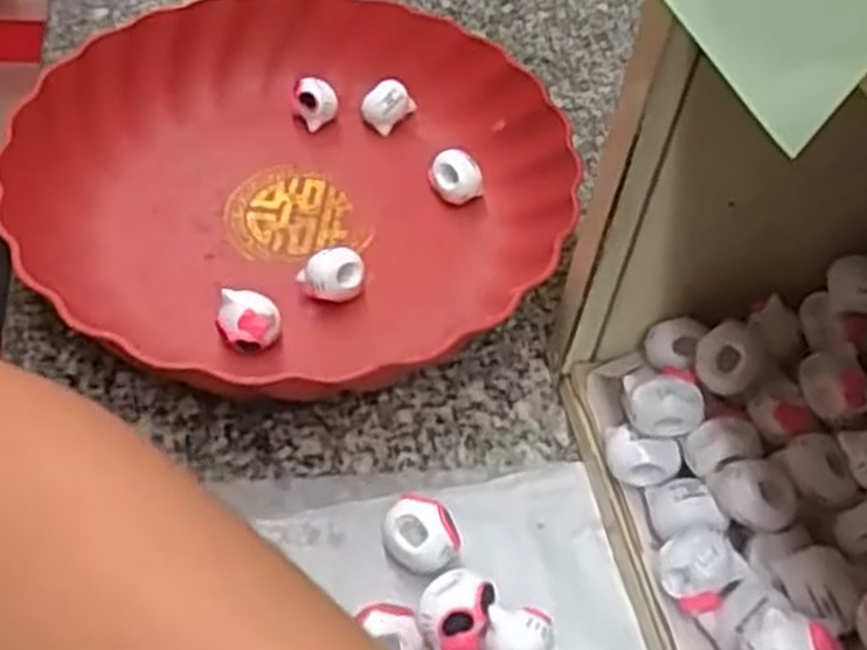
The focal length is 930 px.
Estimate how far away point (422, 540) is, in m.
0.307
